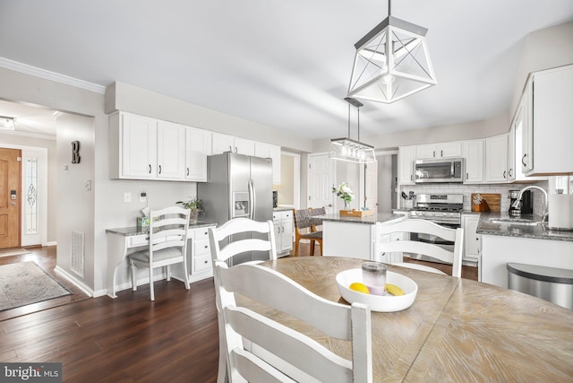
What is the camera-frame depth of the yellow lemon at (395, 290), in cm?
112.6
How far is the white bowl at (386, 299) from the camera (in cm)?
98.4
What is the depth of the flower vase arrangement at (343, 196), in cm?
363.5
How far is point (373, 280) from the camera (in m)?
1.056
